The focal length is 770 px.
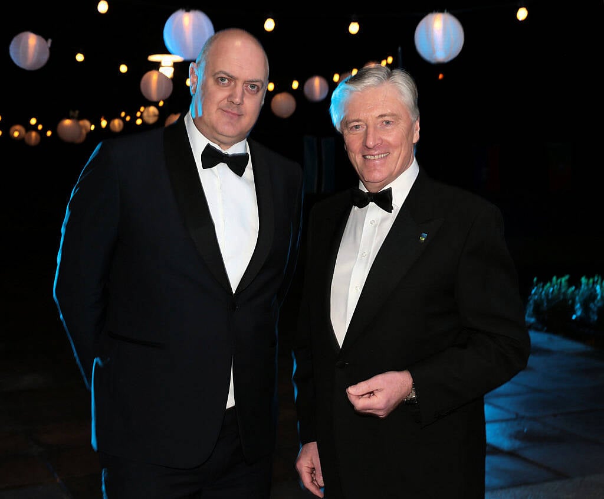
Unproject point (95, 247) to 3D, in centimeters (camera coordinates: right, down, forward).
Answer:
(-66, -1, 246)

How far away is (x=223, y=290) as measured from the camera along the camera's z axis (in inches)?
97.9

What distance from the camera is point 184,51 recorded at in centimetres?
956

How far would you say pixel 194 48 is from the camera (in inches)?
376

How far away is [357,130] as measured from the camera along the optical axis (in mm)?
2480

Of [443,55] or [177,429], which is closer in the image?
[177,429]

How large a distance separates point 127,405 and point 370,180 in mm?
1068

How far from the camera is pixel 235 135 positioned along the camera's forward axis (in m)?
2.65

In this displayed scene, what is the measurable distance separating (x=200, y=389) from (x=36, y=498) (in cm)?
232

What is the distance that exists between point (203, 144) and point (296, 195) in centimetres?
42

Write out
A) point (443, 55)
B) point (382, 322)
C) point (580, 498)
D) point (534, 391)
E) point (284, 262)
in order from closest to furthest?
point (382, 322) → point (284, 262) → point (580, 498) → point (534, 391) → point (443, 55)

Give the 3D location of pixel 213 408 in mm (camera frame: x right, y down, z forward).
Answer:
(-286, 517, 2498)

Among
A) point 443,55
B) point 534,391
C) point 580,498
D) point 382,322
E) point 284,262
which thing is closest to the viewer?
point 382,322

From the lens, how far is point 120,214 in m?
2.48

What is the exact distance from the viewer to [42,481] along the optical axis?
4520mm

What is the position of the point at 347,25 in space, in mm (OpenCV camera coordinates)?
(919, -4564, 15672)

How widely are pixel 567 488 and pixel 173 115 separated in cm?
2160

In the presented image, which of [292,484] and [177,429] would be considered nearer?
[177,429]

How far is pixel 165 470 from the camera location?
97.5 inches

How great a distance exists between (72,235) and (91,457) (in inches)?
112

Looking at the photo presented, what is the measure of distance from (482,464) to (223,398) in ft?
2.76

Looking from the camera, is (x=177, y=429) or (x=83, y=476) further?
(x=83, y=476)

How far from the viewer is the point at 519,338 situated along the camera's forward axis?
2234 mm
